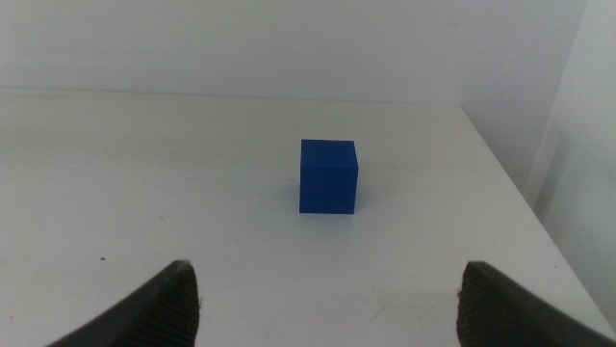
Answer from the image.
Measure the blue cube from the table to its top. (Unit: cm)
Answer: I'd say 5.3 cm.
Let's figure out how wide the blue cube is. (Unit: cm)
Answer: That'd be about 4.9 cm.
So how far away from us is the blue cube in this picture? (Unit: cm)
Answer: The blue cube sits about 37.5 cm away.
